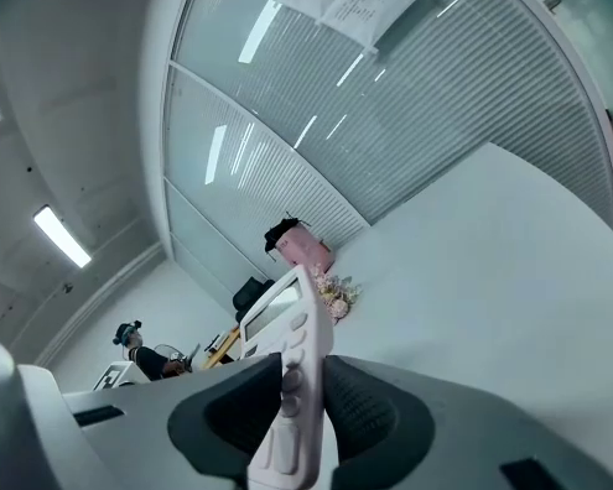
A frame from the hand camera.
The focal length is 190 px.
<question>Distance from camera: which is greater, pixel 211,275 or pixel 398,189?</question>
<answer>Of pixel 211,275 and pixel 398,189, the one sitting further away is pixel 211,275.</answer>
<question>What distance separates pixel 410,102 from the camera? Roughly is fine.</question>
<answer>The scene depth at pixel 410,102 is 55 centimeters.</answer>
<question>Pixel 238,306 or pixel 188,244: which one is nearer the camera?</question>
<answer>For pixel 238,306 versus pixel 188,244, closer to the camera is pixel 238,306.</answer>
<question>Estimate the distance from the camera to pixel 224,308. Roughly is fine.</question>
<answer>In this image, the depth of pixel 224,308 is roughly 326 centimeters.</answer>
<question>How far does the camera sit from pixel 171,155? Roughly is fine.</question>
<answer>Pixel 171,155 lies at roughly 140 centimeters from the camera.</answer>
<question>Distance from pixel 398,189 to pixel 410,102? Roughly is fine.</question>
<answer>A straight line from pixel 410,102 to pixel 398,189 would be 35 centimeters long.</answer>
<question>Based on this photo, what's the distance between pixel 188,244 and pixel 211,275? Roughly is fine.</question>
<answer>The distance of pixel 188,244 from pixel 211,275 is about 55 centimeters.</answer>
